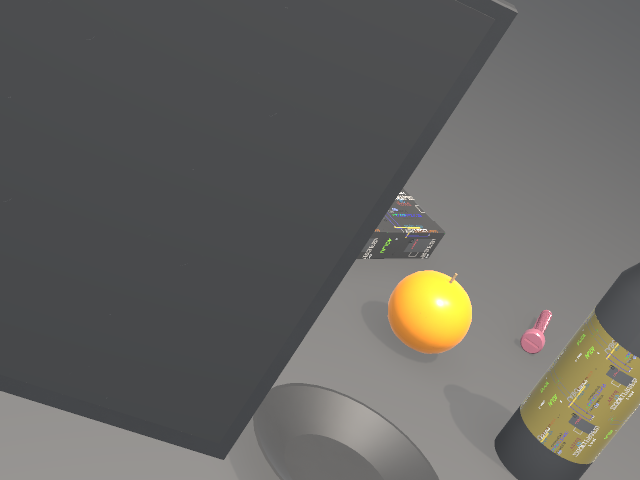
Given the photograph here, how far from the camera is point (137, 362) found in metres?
0.83

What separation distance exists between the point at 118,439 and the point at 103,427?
0.01 m

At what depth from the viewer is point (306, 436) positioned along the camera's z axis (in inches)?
42.82

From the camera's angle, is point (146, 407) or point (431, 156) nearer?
point (146, 407)

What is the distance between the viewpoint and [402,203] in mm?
1452

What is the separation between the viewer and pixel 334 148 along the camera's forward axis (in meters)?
0.77

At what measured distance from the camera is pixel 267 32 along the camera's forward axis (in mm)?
726

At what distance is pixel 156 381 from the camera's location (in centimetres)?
83.8

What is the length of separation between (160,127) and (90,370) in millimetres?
162

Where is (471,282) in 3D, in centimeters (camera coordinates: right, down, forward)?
(15.3, 4.3, 147.3)

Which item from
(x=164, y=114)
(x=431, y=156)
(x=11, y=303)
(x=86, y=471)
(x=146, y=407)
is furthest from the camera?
(x=431, y=156)

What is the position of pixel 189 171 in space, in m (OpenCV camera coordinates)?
(-0.068, -0.036, 0.764)

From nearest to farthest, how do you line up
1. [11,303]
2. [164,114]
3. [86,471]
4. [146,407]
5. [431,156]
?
[164,114], [11,303], [146,407], [86,471], [431,156]

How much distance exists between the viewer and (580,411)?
116.8 centimetres

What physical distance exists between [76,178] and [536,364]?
739mm

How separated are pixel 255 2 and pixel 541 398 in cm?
57.6

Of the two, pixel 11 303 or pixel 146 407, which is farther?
pixel 146 407

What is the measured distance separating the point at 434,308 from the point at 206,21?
0.58 meters

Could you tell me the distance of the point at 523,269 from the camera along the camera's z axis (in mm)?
1569

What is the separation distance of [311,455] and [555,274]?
0.61 metres

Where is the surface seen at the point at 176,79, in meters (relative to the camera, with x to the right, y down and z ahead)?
(-0.072, -0.081, 0.733)

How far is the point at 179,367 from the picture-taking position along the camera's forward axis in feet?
2.74

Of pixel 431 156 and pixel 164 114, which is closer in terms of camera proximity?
pixel 164 114
